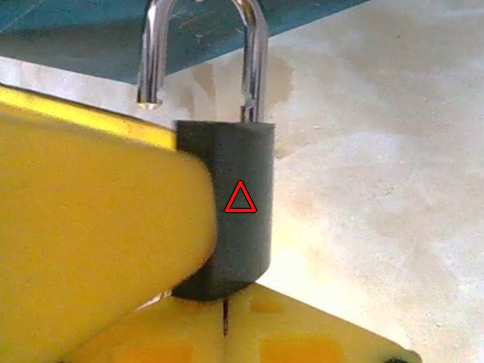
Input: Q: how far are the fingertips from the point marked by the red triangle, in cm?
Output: 2.7 cm
